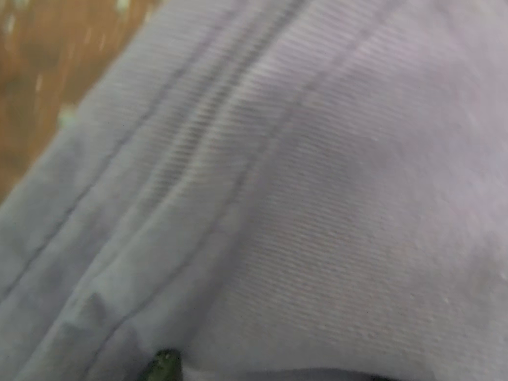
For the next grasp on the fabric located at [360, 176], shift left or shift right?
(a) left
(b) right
(b) right
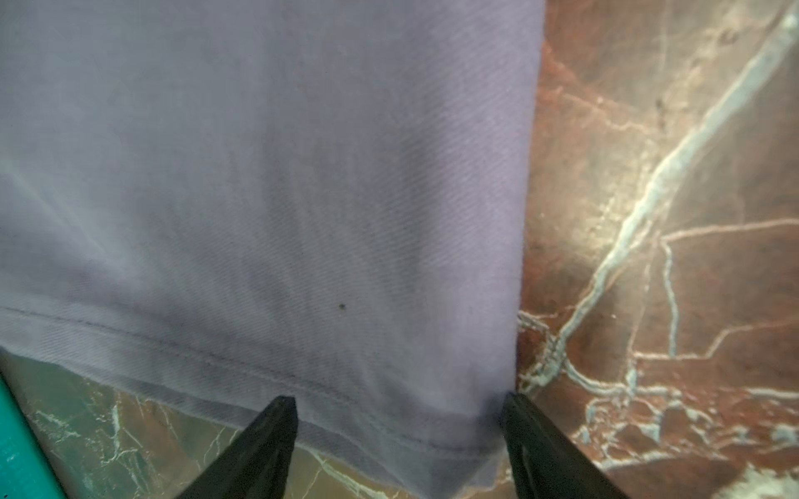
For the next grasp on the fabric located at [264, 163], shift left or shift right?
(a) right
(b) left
(b) left
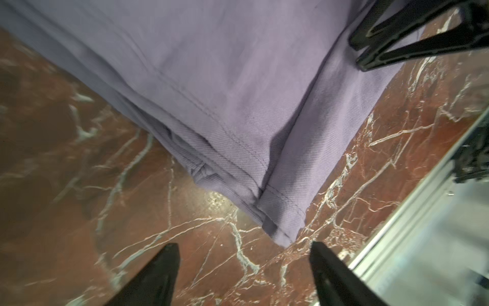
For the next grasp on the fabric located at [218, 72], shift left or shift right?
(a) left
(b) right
(a) left
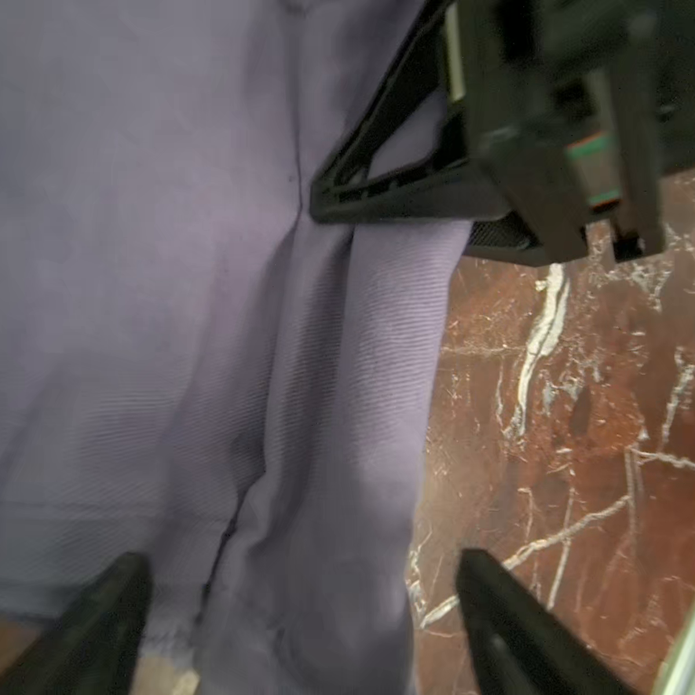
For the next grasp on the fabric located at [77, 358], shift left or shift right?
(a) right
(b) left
(b) left
